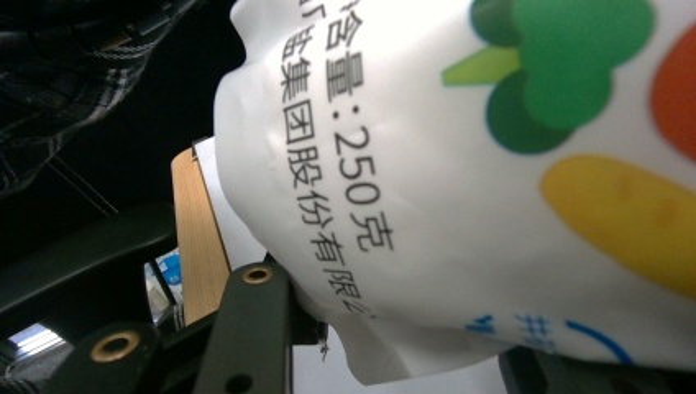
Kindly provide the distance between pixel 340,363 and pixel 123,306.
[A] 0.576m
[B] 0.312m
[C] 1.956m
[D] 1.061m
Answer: B
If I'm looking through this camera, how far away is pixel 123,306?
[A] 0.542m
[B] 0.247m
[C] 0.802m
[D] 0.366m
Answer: D
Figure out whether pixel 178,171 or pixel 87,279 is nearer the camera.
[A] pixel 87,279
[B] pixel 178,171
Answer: A
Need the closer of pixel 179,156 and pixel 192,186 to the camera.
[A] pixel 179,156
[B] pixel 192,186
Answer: B
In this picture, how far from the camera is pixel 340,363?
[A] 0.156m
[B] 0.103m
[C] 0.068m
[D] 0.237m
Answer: A
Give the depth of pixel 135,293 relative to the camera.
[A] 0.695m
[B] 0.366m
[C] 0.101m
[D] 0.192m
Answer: B
